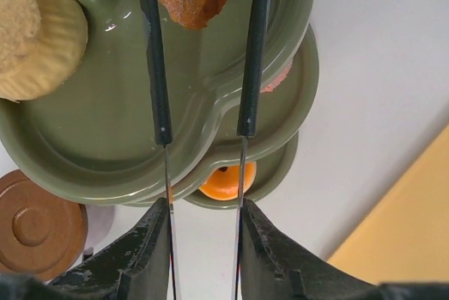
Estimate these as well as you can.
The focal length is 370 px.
Would a gripper nudging the round tan bun seen at <5, 29> straight to the image's vertical midline push it left or right?
right
Is the horizontal gap from the olive-green three-tier scalloped stand seen at <100, 145> to the left edge bigger than half the image width?
no
Would panning the wrist camera slightly right bring the olive-green three-tier scalloped stand seen at <100, 145> nearer the image centre?
no
